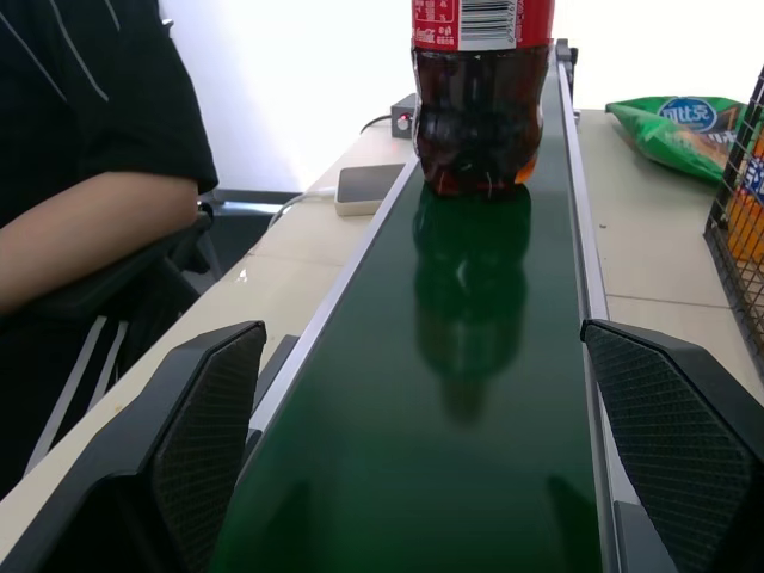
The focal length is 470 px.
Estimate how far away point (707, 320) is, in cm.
25.5
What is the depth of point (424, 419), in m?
0.123
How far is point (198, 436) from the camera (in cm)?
6.8
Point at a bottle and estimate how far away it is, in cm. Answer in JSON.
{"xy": [479, 50], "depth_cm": 18.6}
